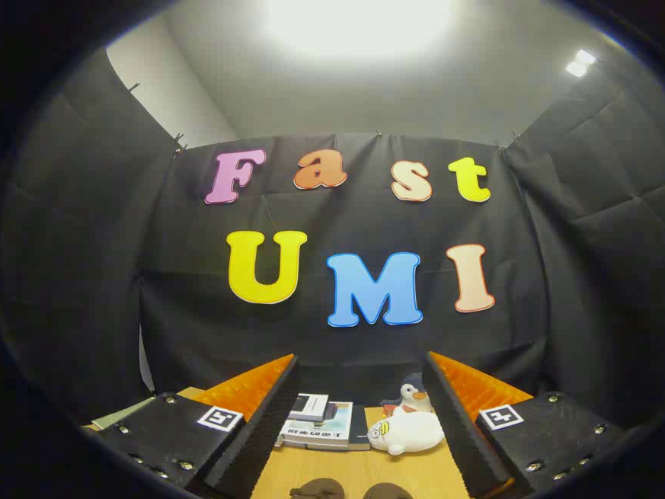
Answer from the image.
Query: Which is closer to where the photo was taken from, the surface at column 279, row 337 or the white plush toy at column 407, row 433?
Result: The white plush toy at column 407, row 433
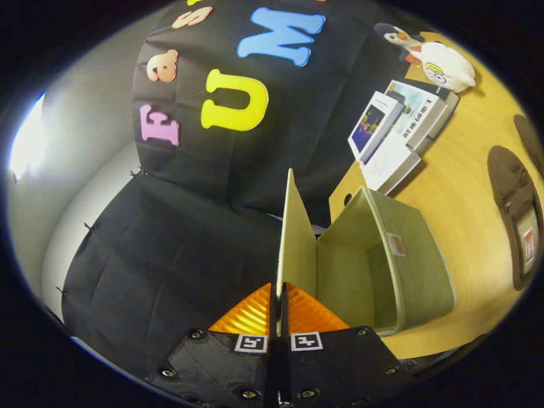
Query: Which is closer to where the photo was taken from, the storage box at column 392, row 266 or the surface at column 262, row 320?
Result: The surface at column 262, row 320
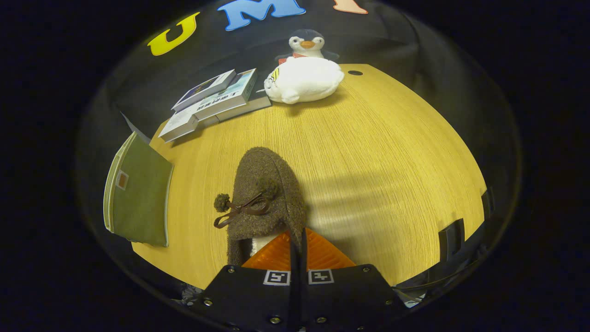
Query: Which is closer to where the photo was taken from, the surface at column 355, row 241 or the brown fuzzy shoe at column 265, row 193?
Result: The brown fuzzy shoe at column 265, row 193
